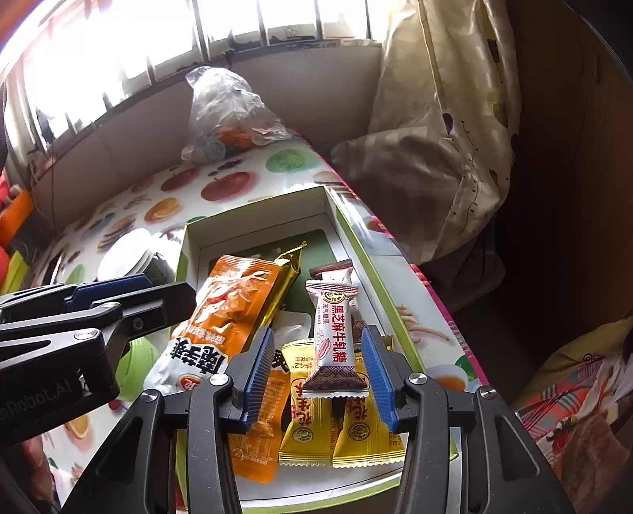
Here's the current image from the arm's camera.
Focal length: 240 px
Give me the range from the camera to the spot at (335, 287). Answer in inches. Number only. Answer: 6.1
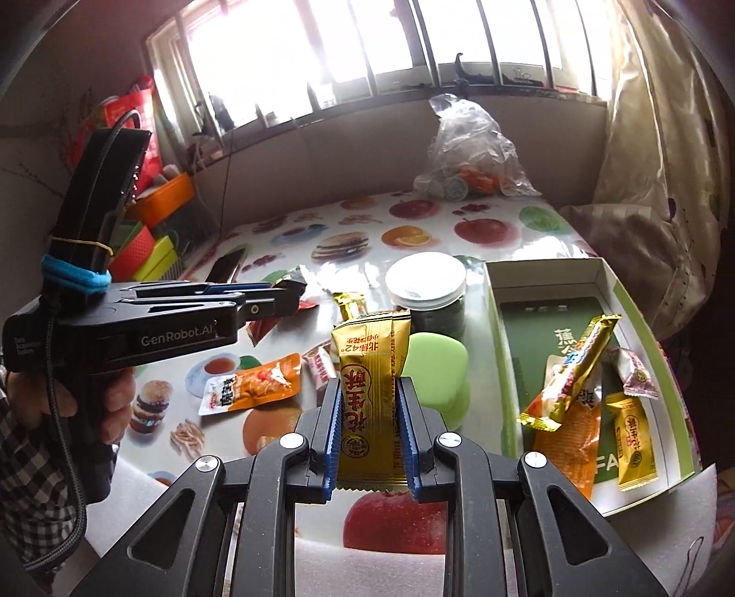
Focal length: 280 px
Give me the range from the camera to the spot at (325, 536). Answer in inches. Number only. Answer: 5.9
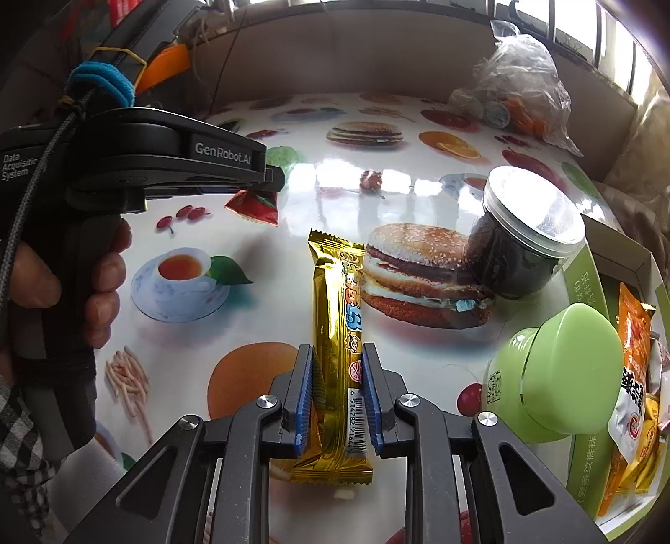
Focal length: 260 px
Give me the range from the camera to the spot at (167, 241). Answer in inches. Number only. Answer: 7.8
